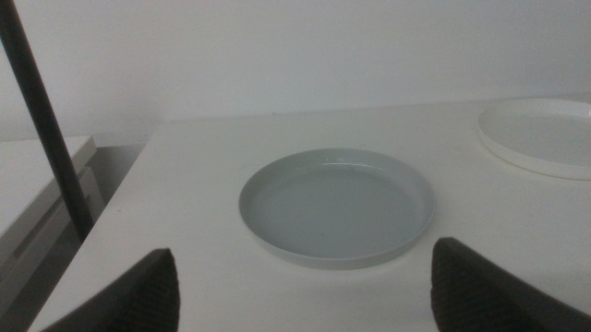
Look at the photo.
How much does the wrist need to advance for the fingertips to be even with the dark pole at (42, 120)? [metres]
Still 0.290m.
gripper has to go right for the dark pole at (42, 120)?
Nope
